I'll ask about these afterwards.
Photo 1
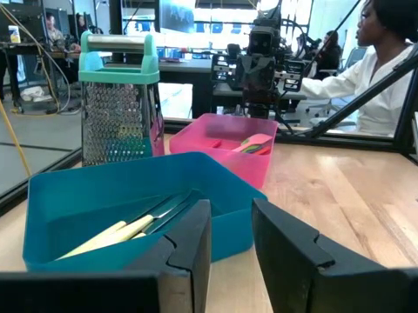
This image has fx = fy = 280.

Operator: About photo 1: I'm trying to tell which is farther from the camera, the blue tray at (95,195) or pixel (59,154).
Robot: pixel (59,154)
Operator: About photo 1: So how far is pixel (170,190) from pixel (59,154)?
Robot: about 257.7 cm
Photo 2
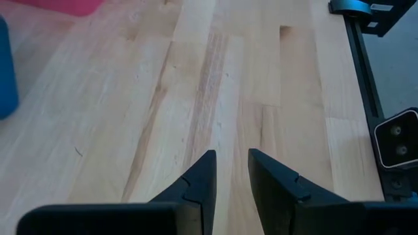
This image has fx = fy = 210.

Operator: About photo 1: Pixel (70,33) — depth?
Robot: about 428.8 cm
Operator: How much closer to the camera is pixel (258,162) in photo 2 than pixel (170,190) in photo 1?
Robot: 37.3 cm
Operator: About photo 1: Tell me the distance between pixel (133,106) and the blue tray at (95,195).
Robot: about 14.4 cm
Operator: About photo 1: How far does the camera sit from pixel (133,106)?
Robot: about 42.5 cm
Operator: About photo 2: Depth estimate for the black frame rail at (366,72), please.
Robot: about 25.5 cm
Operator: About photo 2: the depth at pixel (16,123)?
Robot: about 21.5 cm
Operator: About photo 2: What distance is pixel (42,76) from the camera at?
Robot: about 24.4 cm
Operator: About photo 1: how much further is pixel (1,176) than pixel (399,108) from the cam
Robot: about 143.1 cm
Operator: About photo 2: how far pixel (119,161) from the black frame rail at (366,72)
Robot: about 29.7 cm
